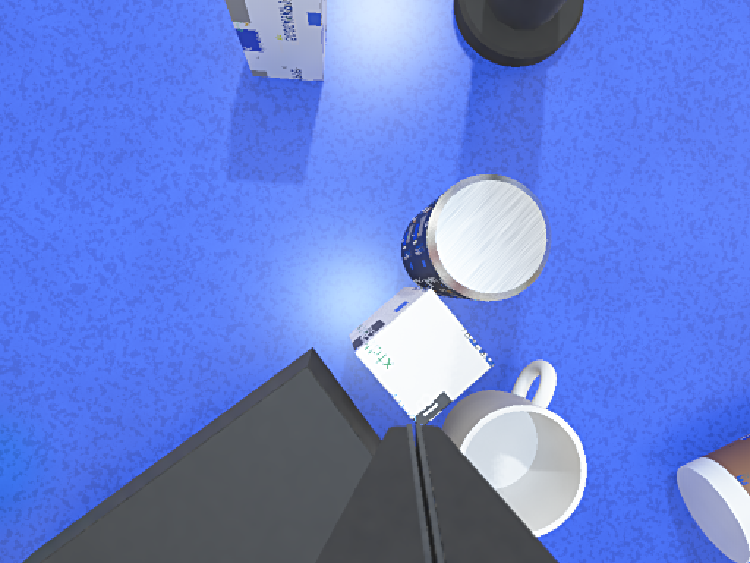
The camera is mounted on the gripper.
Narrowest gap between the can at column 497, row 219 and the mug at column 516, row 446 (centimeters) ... 5.9
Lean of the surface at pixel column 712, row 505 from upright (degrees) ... 0
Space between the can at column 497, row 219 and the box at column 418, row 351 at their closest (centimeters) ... 0.7
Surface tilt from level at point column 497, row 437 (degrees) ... 0
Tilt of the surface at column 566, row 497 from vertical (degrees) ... 2
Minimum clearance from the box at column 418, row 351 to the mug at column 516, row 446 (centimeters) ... 3.3
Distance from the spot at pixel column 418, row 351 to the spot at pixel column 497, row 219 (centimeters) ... 7.9
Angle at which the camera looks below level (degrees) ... 86
